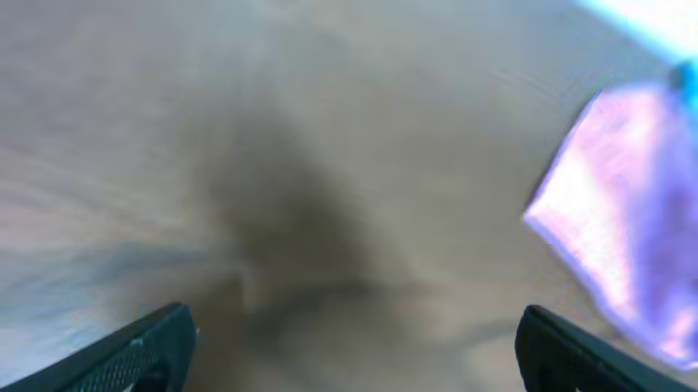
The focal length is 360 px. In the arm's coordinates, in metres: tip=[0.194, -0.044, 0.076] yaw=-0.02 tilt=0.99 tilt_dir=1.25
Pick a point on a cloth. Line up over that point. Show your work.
Cloth: at (632, 228)
Going straight down, the gripper lands at: (272, 344)
Offset right in the image ≈ 0.334 m
Offset up in the image ≈ 0.115 m
Image right, in the arm's axes = (cos(yaw), sin(yaw)) = (cos(-0.02), sin(-0.02)) = (1.000, -0.020)
Image up, in the arm's axes = (-sin(yaw), cos(yaw)) = (0.020, 1.000)
Move = offset right × image right + offset up × image up = 0.334 × (1.000, -0.020) + 0.115 × (0.020, 1.000) = (0.336, 0.108) m
Target = tip + move = (0.194, -0.044) + (0.336, 0.108) = (0.530, 0.064) m
Distance to move = √(0.336² + 0.108²) = 0.353 m
Lined up already (within 0.02 m)? 0.353 ≥ 0.02, so no
